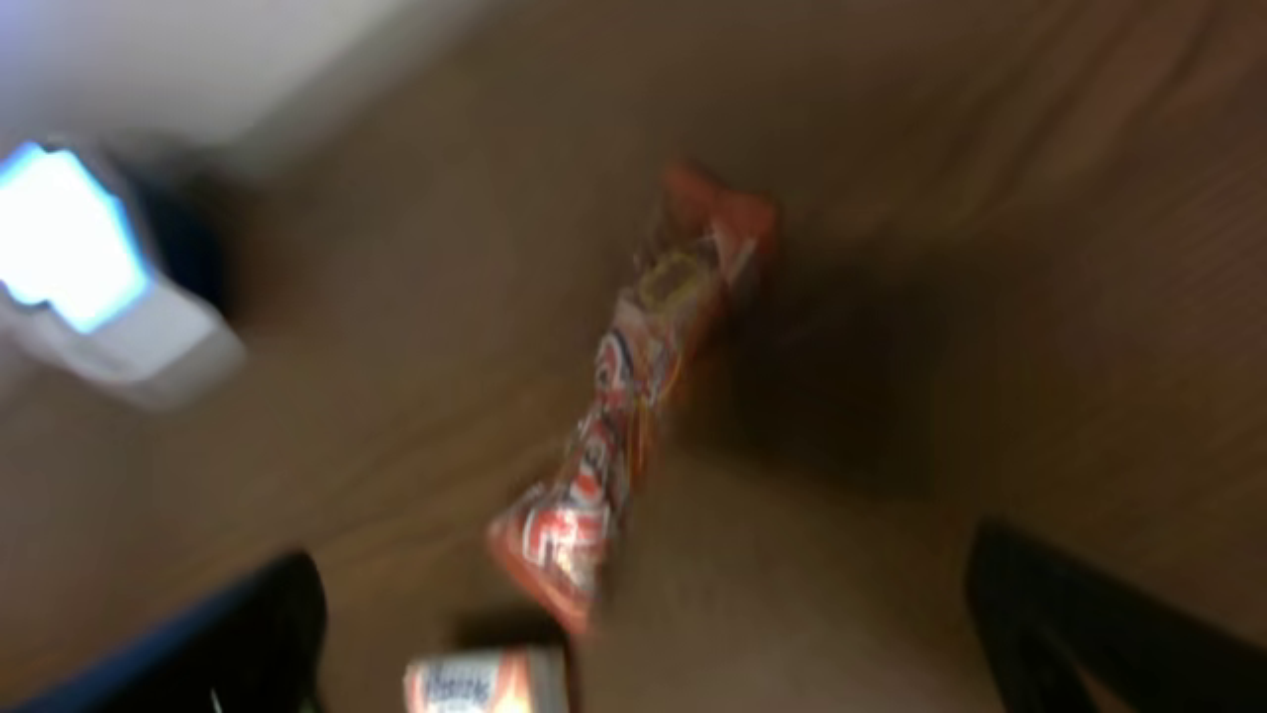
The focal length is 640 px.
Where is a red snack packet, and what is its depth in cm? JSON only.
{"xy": [705, 254], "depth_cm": 27.5}
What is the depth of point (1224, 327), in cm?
19.4
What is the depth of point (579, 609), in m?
0.239
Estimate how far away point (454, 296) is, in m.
0.330
